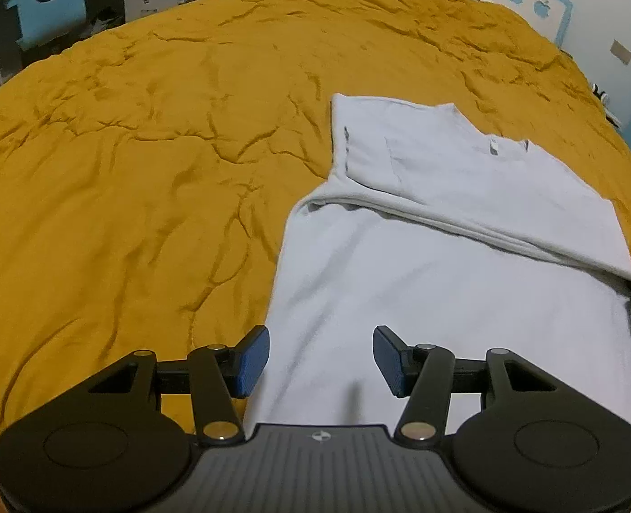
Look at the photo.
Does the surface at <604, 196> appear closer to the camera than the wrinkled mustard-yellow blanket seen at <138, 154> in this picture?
No.
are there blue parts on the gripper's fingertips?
yes, the gripper's fingertips have dark blue pads.
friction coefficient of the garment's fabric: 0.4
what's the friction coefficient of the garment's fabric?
the garment's fabric has a friction coefficient of 0.4.
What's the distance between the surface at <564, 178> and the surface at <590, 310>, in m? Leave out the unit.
0.271
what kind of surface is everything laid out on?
it's a wrinkled, mustard-yellow blanket or quilt.
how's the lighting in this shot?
bright and fairly even
